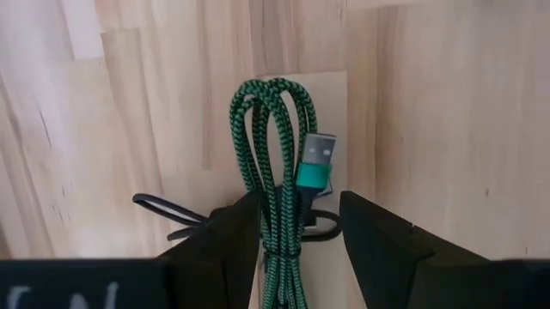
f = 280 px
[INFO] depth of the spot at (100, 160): 18.2 centimeters
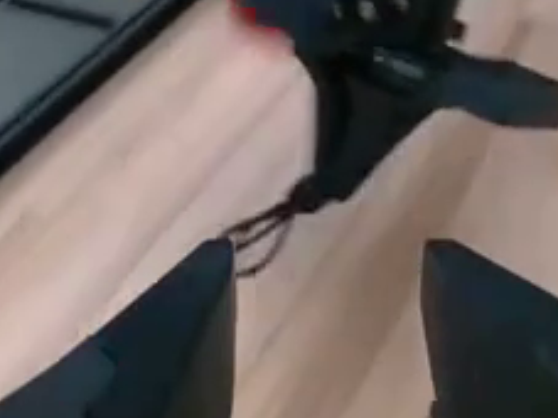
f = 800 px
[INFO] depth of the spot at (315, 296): 41.2 centimeters
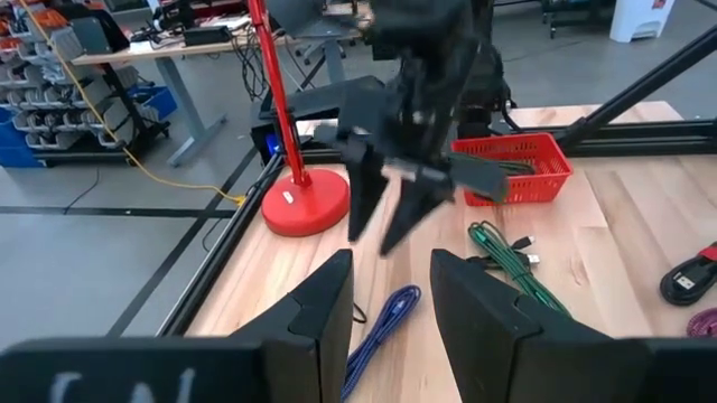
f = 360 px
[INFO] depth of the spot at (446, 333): 9.2 centimeters
